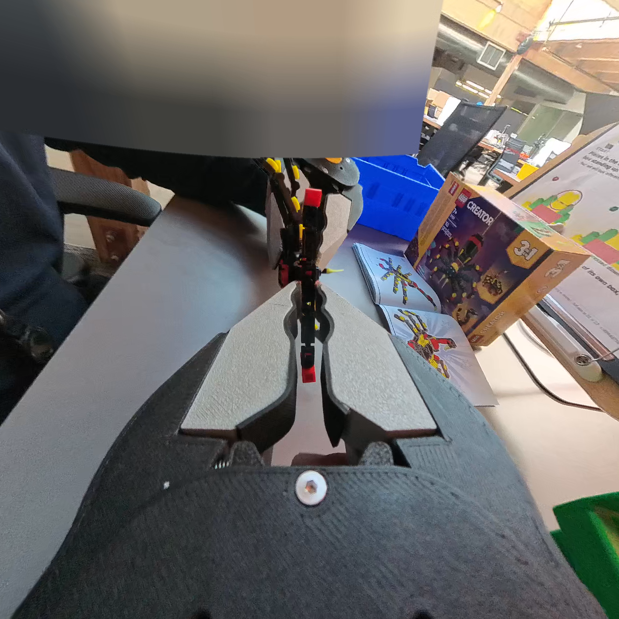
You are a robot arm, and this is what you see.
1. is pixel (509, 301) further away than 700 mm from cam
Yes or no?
no
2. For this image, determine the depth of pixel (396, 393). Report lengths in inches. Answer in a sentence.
The range from the camera to pixel (396, 393) is 2.9 in.
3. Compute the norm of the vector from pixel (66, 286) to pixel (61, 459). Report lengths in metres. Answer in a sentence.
Between pixel (66, 286) and pixel (61, 459), the distance is 0.221 m.
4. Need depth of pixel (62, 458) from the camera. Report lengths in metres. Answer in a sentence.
The estimated depth of pixel (62, 458) from the camera is 0.145 m.
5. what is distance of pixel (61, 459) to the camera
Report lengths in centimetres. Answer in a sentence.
From the viewpoint of this photo, pixel (61, 459) is 14.4 cm away.
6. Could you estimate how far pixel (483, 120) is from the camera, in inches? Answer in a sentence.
The z-distance from the camera to pixel (483, 120) is 50.0 in.
